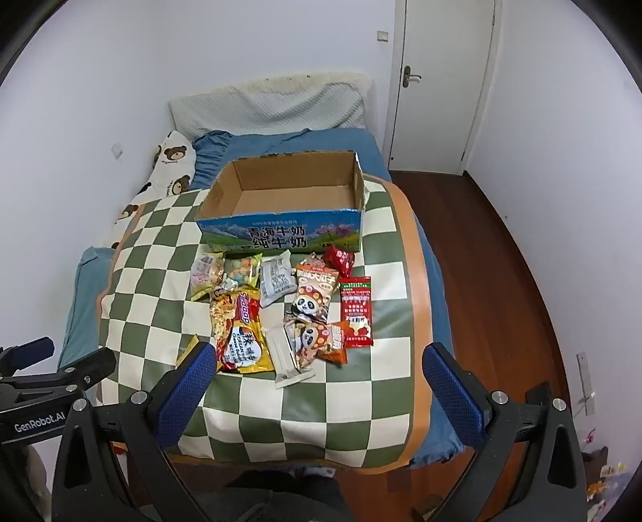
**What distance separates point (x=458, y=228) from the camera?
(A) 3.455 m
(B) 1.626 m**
(B)

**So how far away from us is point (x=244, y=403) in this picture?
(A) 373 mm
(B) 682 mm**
(A)

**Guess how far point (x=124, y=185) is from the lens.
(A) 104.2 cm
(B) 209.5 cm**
(A)

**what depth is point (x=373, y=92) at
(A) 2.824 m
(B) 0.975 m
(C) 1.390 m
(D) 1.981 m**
(C)

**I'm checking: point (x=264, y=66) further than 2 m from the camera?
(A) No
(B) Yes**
(A)

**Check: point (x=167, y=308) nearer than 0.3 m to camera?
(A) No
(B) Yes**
(A)

